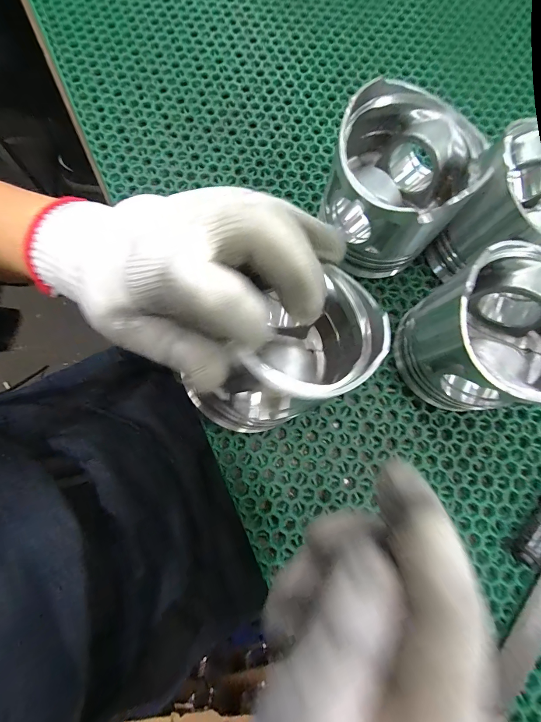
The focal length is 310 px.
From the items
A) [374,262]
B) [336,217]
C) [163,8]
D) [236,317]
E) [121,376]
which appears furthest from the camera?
[163,8]

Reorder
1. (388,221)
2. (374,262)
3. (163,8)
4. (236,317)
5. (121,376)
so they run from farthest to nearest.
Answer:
1. (163,8)
2. (121,376)
3. (374,262)
4. (388,221)
5. (236,317)

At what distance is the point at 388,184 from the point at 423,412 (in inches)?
6.57

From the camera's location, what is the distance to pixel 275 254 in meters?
0.119

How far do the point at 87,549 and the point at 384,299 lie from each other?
305 mm

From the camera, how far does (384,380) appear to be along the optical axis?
0.246 m

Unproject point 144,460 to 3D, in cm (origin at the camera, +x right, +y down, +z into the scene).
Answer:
(-13.6, 10.7, 33.4)

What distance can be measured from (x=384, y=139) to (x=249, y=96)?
0.153m

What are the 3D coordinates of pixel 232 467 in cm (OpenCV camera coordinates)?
(-2.9, 7.9, 23.1)

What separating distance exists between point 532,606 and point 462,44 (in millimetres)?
606

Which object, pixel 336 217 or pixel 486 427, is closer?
pixel 336 217

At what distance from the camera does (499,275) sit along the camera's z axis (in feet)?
0.635

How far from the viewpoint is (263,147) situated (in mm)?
290

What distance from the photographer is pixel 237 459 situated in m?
0.233

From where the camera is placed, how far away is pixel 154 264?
0.127 m

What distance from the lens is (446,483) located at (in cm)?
23.1

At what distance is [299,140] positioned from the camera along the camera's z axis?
29.1 cm

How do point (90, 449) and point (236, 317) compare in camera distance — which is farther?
point (90, 449)

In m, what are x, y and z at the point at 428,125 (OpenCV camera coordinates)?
(0.106, -0.158, 0.209)

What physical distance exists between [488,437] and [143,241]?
27.0cm

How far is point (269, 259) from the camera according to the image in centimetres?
12.0

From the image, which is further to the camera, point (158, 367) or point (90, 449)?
point (158, 367)

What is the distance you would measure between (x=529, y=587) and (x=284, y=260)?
27.8 cm
